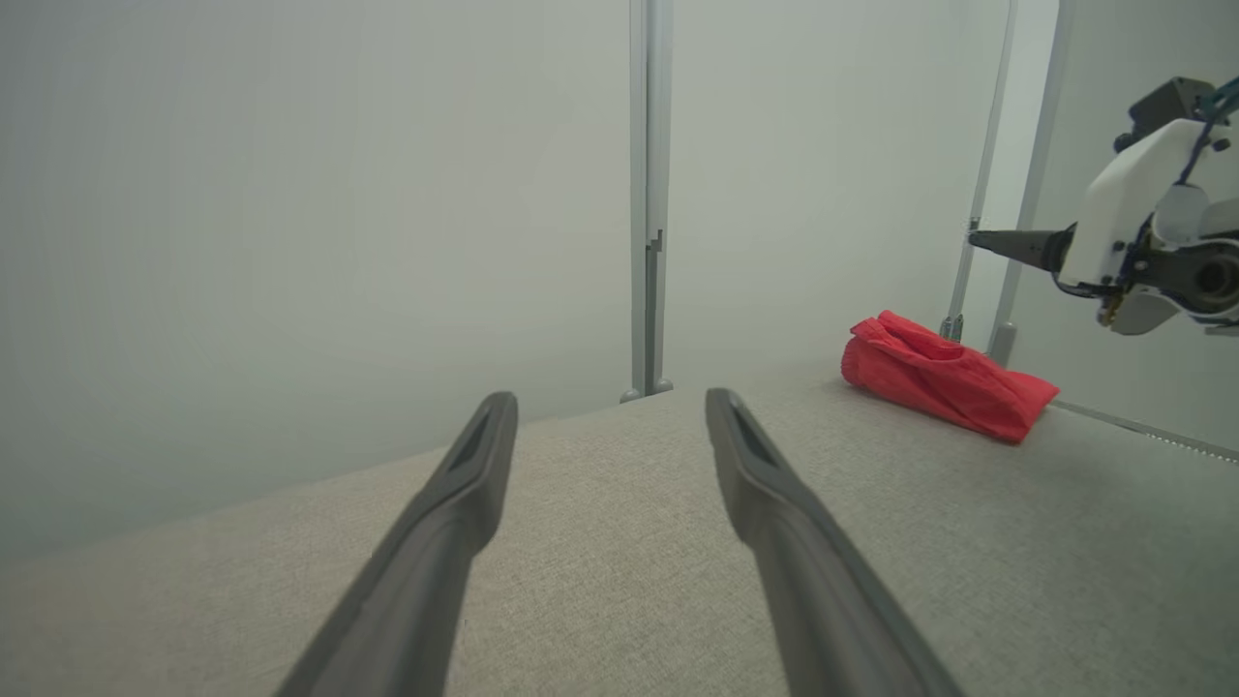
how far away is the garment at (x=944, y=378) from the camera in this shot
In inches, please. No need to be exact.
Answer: That's 15 inches.
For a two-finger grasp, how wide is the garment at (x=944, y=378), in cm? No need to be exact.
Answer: About 6 centimeters, judging by the image.
